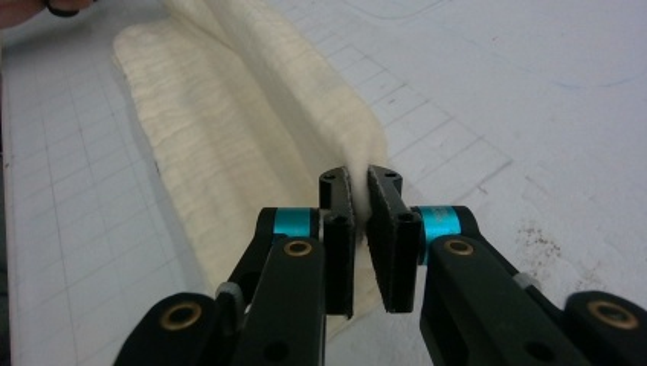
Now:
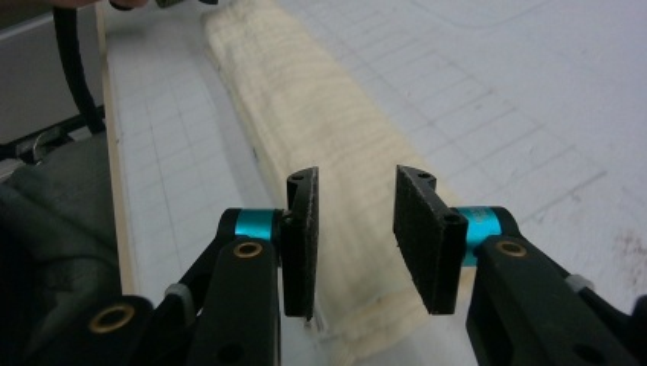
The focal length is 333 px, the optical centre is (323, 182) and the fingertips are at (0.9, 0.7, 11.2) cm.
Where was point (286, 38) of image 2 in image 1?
[201, 38]
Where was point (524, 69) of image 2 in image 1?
[437, 59]
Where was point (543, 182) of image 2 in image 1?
[453, 176]
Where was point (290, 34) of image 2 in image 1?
[206, 32]
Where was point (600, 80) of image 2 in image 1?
[509, 67]
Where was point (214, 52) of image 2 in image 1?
[120, 58]
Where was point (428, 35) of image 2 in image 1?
[345, 28]
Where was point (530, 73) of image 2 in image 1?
[443, 63]
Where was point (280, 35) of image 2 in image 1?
[195, 35]
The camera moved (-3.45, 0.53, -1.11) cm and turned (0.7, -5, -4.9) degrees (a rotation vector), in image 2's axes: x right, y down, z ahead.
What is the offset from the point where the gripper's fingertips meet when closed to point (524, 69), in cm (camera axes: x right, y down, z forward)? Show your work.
Match in image 1: (437, 59)
Lens distortion: small
Without the rotation = (437, 59) rotated by (-0.7, 5, 4.9) degrees = (480, 71)
Parallax in x = 480 - 524 = -44 px
Pixels from centre = 480 - 323 = 157 px
Depth = (focal length * move right - pixels from centre * move ahead) / parallax = (333 * (-3.45) - 157 * (-1.11)) / (-44) = (-1148.85 - (-174.27)) / (-44) = -974.58 / (-44) = 22.1 cm
Right of the camera = (x - centre x) * depth / focal length = (524 - 323) * 22.1 / 333 = 13.3 cm
Down from the camera = (y - centre y) * depth / focal length = (69 - 182) * 22.1 / 333 = -7.5 cm
From the fingertips = (right, down, depth) - fingertips = (13.3, -7.5, 22.1) - (0.9, 0.7, 11.2) = (12.4, -8.2, 10.9) cm
Would closing now pinch that exact spot? no
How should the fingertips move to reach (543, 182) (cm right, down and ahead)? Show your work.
Match in image 1: (453, 176)
Lens distortion: small
Without the rotation = (453, 176) rotated by (-0.7, 5, 4.9) degrees = (488, 193)
Parallax in x = 488 - 543 = -55 px
Pixels from centre = 488 - 323 = 165 px
Depth = (focal length * move right - pixels from centre * move ahead) / parallax = (333 * (-3.45) - 165 * (-1.11)) / (-55) = (-1148.85 - (-183.15)) / (-55) = -965.7 / (-55) = 17.6 cm
Right of the camera ~ 11.8 cm
Down from the camera ~ 0.0 cm
From the fingertips = (right, down, depth) - fingertips = (11.8, 0.0, 17.6) - (0.9, 0.7, 11.2) = (10.9, -0.7, 6.4) cm
Would closing now pinch that exact spot? no
